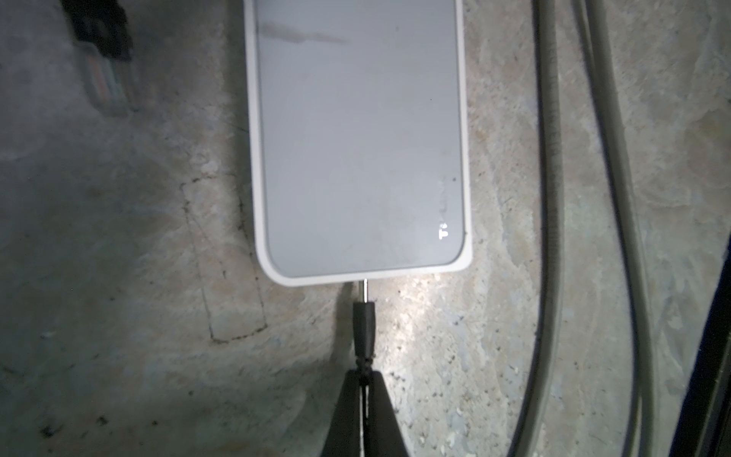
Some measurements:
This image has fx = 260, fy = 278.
Q: Determine whether the switch at column 356, row 138 is positioned at a distance of less than 8 inches from the camera.
(A) No (B) Yes
A: B
Q: For this image, determine the depth of the spot at column 537, row 290.
(A) 2.6 inches (B) 1.4 inches (C) 4.7 inches
A: C
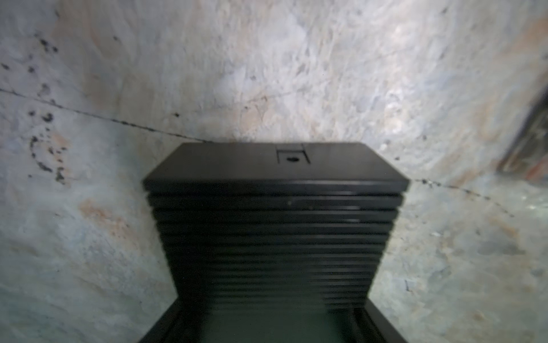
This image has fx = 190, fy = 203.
Q: Determine whether the spot at column 100, row 290 is positioned at a distance of less than 2 inches from the camera.
(A) No (B) Yes
A: A
Q: For this image, determine the depth of the spot at column 74, row 281.
(A) 2.7 inches (B) 8.2 inches (C) 4.7 inches (D) 14.3 inches
A: C
